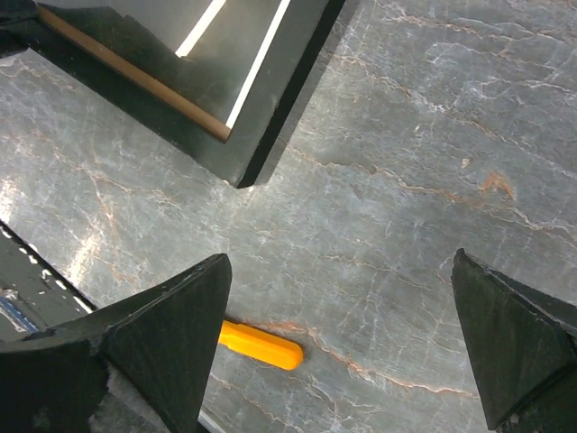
1. For this image, determine the depth of the yellow-handled screwdriver.
[1] 13 cm
[2] 26 cm
2
2. Lateral offset, tool tip to the yellow-handled screwdriver?
[1] 6 cm to the right
[2] 6 cm to the left
2
